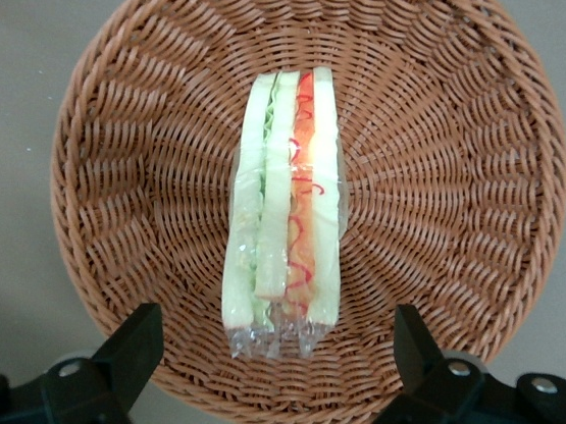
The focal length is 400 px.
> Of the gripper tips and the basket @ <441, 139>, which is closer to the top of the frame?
The basket @ <441, 139>
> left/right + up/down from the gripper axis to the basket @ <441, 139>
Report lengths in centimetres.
Right: 9.8 centimetres, then up: 6.5 centimetres
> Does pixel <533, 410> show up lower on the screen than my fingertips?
Yes
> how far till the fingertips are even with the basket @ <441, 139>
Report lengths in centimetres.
Roughly 10.7 centimetres
